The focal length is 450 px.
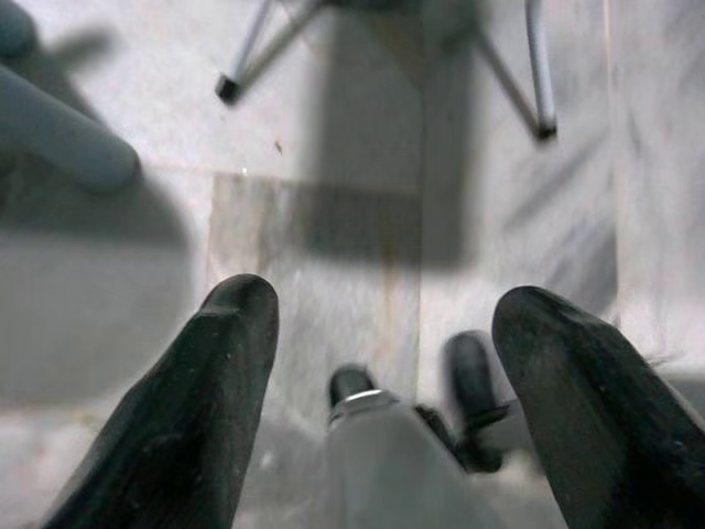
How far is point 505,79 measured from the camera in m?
0.723

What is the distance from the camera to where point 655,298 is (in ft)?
2.413

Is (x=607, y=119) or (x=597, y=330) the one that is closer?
(x=597, y=330)

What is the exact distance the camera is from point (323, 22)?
0.697 m

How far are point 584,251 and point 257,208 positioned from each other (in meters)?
0.528

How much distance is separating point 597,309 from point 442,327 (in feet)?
0.871

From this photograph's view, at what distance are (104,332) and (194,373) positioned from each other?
654 millimetres

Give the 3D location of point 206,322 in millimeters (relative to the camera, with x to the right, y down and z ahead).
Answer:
(-25, 10, 73)

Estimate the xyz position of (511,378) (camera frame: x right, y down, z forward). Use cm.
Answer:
(3.4, 2.6, 9.9)

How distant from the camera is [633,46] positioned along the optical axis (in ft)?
2.479

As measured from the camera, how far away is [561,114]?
0.732 meters

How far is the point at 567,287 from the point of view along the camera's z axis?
0.717m

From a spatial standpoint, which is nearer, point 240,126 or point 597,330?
point 597,330

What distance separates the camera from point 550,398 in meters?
0.080

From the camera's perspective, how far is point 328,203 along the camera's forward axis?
2.207 ft

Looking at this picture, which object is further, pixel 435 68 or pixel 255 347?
pixel 435 68

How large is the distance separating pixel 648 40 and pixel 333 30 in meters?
0.541

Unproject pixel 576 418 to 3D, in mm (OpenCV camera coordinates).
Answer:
(35, 25, 70)

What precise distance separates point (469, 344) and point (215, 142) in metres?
0.479

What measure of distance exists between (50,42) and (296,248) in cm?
47.9

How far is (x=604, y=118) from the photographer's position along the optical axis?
0.743 m
